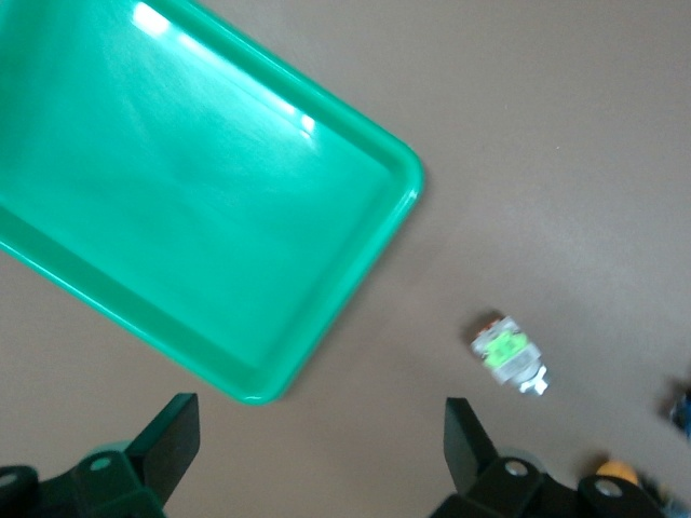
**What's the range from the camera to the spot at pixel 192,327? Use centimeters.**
I'd estimate 37.1 centimeters.

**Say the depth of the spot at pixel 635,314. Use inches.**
Roughly 13.3 inches from the viewpoint.

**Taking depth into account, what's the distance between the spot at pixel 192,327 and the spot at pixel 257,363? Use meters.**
My estimate is 0.066 meters.

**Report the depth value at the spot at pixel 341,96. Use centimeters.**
It's 31.6 centimeters away.

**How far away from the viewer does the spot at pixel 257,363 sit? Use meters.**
0.373 meters or so.

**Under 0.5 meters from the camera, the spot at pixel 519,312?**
yes

